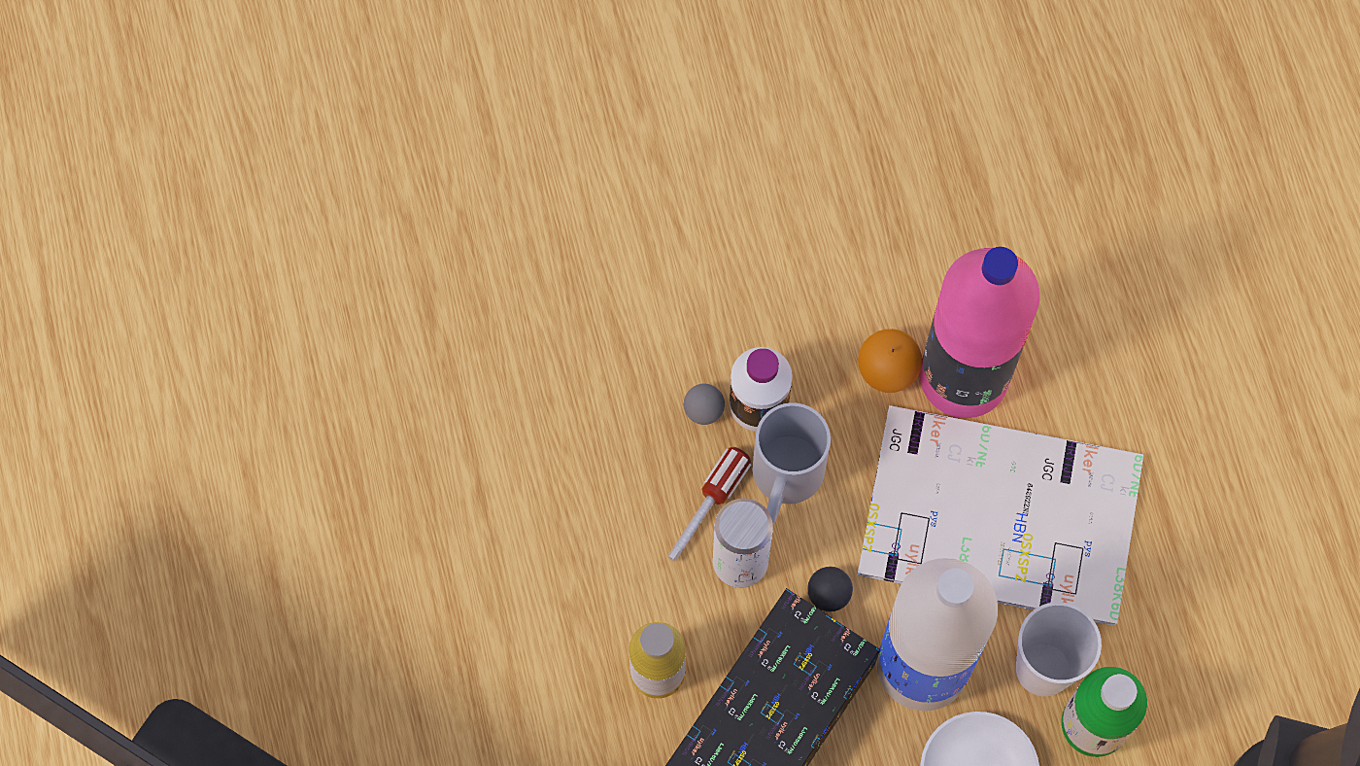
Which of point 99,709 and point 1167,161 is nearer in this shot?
point 99,709

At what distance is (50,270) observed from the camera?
269.2 centimetres

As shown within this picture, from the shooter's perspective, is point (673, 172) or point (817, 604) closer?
point (817, 604)

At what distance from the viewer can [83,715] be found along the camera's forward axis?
6.874 feet

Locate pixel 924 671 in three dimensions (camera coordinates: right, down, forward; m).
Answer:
(0.215, 0.254, 2.400)

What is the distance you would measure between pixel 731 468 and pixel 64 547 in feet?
2.104

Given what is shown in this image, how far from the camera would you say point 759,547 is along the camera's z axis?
8.102ft

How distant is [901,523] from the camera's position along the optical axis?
2.602 m

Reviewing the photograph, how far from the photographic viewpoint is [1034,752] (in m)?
2.523

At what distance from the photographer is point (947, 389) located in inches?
101.71

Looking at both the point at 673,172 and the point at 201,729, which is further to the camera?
the point at 673,172

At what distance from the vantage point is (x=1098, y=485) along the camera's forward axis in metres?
2.615

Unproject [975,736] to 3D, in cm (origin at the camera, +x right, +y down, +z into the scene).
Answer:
(27.6, 33.0, 254.4)

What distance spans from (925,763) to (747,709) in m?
0.177

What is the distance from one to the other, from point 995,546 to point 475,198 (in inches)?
24.40

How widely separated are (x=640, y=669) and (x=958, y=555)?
0.339 metres

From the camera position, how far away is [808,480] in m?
2.556
